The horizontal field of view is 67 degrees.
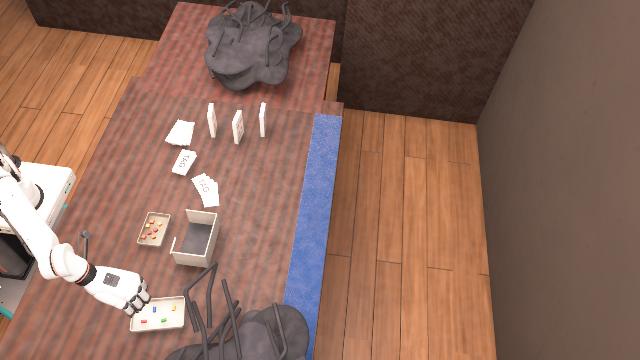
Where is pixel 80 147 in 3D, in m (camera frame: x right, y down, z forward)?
(-1.481, -0.201, 3.008)

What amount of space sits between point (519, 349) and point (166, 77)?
2077mm

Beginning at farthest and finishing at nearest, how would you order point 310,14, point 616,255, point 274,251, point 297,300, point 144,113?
point 310,14, point 144,113, point 274,251, point 297,300, point 616,255

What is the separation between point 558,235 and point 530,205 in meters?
0.32

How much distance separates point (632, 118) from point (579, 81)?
16.85 inches

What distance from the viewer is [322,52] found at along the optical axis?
255.6cm

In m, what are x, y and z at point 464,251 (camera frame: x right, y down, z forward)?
(0.814, 0.403, 2.740)

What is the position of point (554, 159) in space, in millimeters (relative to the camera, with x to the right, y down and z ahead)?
(991, -87, 2056)

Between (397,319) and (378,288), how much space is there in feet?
0.61

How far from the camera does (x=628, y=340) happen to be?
142.6 cm

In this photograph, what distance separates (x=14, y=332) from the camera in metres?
1.66

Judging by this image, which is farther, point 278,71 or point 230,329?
point 278,71

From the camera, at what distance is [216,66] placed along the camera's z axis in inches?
89.82

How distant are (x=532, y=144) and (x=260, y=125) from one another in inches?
50.48

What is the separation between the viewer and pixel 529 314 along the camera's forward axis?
2103mm

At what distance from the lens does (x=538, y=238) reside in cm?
211.1

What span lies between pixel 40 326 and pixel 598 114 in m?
2.10

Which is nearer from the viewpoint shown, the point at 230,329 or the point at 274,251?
the point at 230,329

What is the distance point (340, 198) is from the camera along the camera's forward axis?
9.508 feet

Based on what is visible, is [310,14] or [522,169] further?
[310,14]

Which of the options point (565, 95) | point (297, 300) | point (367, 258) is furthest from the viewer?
point (367, 258)

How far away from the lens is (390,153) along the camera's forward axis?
10.222ft

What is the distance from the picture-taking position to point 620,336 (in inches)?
57.67
